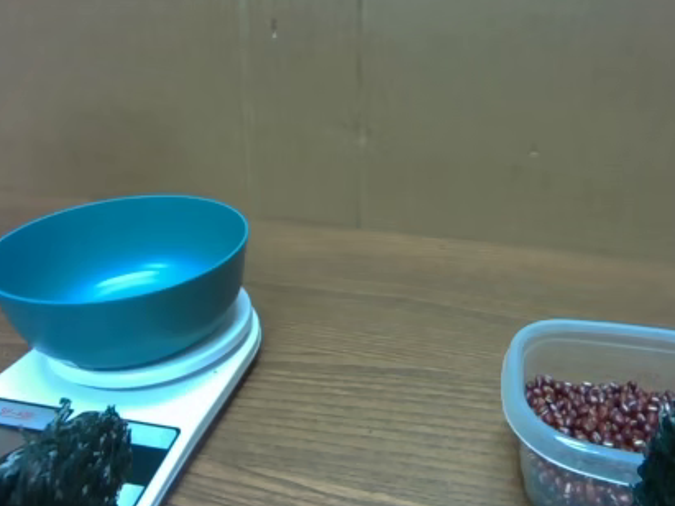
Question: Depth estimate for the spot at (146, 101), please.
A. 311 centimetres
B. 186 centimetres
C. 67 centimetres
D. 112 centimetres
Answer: C

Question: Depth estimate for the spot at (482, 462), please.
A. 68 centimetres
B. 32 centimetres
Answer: B

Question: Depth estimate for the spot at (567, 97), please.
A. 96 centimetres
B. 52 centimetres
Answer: B

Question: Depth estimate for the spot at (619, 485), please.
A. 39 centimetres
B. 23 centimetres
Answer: B

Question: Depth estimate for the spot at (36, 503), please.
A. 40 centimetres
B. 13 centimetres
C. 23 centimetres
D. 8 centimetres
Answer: D

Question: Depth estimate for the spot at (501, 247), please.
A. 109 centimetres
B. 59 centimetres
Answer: B

